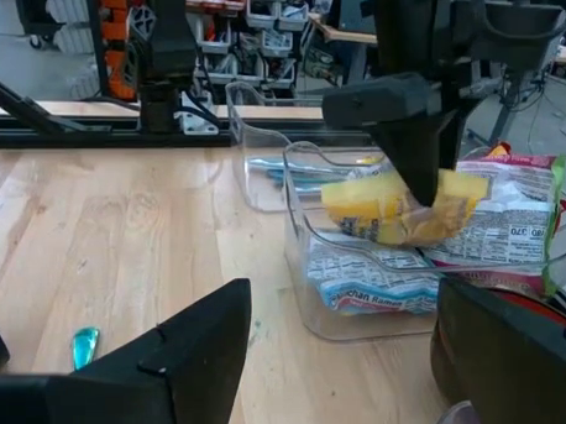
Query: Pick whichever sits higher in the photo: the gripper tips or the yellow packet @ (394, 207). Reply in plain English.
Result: The yellow packet @ (394, 207) is higher in the photo.
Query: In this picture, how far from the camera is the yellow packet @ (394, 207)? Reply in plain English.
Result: I'd say 12.1 inches.
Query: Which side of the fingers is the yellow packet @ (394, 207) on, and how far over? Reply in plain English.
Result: About 2.3 inches right, I think.
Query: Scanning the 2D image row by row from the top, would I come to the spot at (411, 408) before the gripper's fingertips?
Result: No.
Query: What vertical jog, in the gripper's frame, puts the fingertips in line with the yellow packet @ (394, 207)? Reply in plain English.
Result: The gripper should go 1.6 inches down.
